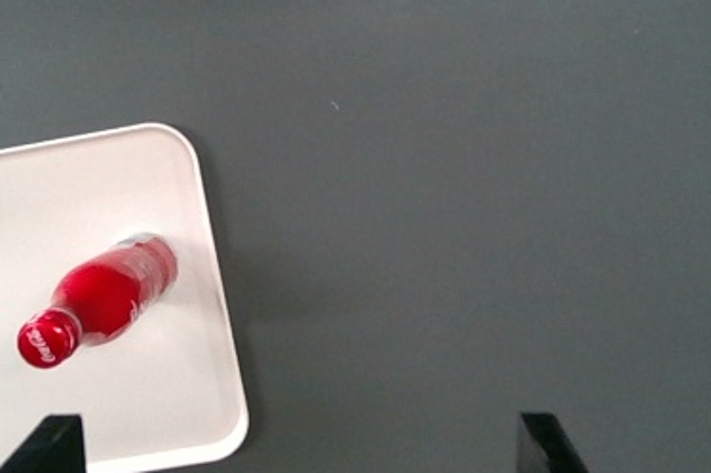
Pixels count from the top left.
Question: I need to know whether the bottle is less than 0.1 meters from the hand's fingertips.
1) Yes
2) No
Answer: 2

